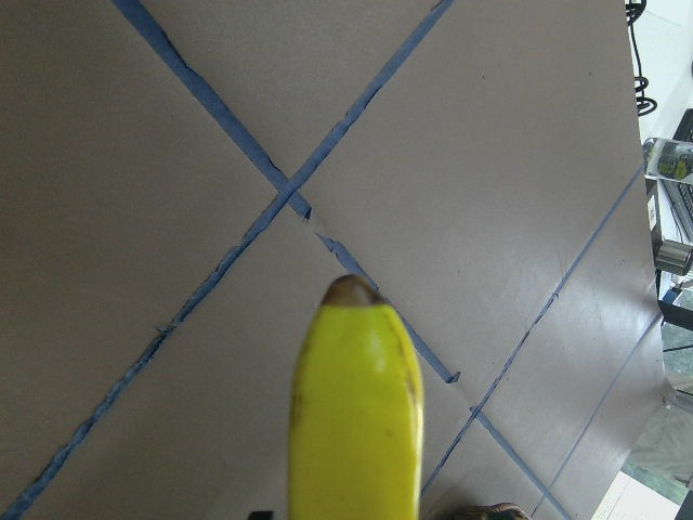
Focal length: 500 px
<question>So how far away from us is the point at (474,395) in this picture in centimeters? Leave out the unit.</question>
<answer>56.4</answer>
<question>Which has more distance from the camera: the point at (672,73) or the point at (545,86)?</question>
<answer>point at (672,73)</answer>
<question>What's the distance from my viewpoint to the point at (74,54) in centimeters? Leave out the unit.</question>
<answer>21.7</answer>
<question>Find the distance between the point at (323,245) and the point at (474,395). Report lengths in centimeters. Leave out the unit.</question>
<answer>31.5</answer>
<question>Who's farther from the camera here, the point at (169,258) or the point at (323,245)?</question>
<answer>point at (323,245)</answer>
<question>What's the distance from my viewpoint to the point at (48,503) in centimeters? Leave out the unit.</question>
<answer>27.5</answer>
<question>Report the point-to-point distance between the point at (672,73) and the point at (169,258). Report lengths in centimeters. Leave out the unit.</question>
<answer>96.1</answer>
<question>What's the spatial distance between the point at (48,503) and the point at (545,86) in centimeters? Leave out the unit.</question>
<answer>48.8</answer>
